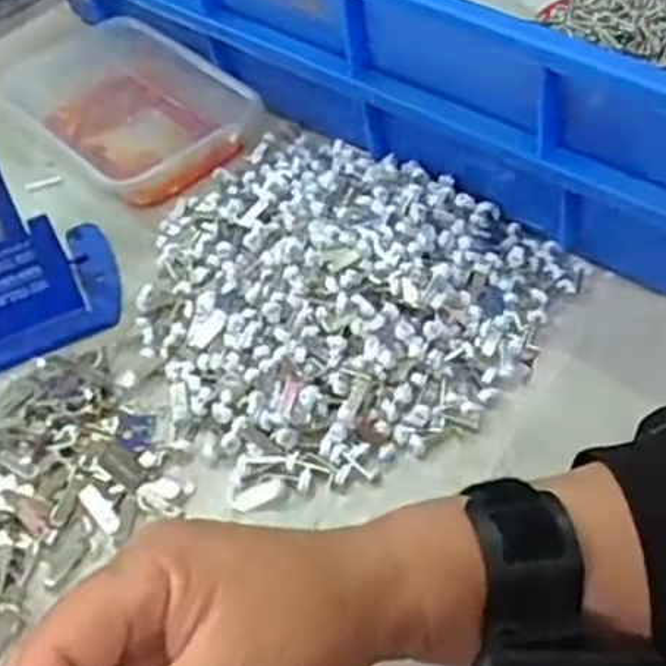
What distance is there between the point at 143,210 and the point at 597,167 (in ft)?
0.92

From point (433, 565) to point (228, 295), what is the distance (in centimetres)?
22.5

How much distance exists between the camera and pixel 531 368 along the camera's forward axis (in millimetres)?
453

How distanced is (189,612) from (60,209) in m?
0.37

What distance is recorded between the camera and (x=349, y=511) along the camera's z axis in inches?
16.57

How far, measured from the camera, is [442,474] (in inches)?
16.67

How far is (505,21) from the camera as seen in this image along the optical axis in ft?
1.30

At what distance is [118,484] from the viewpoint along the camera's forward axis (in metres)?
0.44

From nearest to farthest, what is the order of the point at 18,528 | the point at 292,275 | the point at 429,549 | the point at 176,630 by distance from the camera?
1. the point at 176,630
2. the point at 429,549
3. the point at 18,528
4. the point at 292,275

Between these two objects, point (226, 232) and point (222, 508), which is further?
point (226, 232)

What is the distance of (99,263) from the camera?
0.54 meters

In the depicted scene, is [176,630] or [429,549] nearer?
[176,630]

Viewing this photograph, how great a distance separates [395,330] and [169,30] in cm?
28.8

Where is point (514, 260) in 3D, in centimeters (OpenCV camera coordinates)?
(9.7, -3.9, 48.3)

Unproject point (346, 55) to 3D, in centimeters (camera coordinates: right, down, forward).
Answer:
(0.7, -15.5, 49.6)

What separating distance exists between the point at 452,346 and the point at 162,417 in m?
0.14

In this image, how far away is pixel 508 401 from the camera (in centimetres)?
44.2

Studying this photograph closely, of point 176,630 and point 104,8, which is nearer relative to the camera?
point 176,630

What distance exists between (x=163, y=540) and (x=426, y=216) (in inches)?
10.18

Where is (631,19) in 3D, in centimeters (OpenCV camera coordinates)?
(14.4, -15.0, 41.6)

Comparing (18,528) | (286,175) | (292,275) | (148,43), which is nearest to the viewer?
(18,528)

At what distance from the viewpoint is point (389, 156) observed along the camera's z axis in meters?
0.52

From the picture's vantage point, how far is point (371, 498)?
42.2 cm
